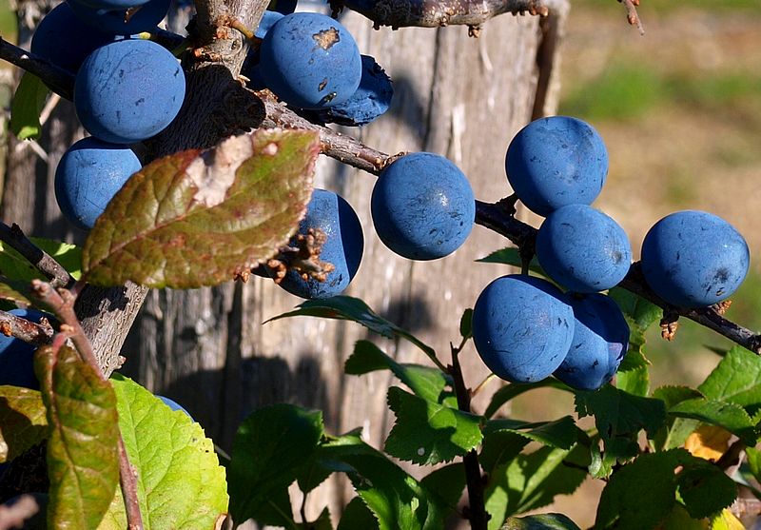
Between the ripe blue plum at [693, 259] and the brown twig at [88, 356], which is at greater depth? The ripe blue plum.
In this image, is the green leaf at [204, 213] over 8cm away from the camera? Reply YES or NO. YES.
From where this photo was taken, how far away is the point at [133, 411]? 17.1cm.
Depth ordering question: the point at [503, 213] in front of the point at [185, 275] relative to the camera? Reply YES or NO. NO.
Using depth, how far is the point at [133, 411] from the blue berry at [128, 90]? 4.0cm.
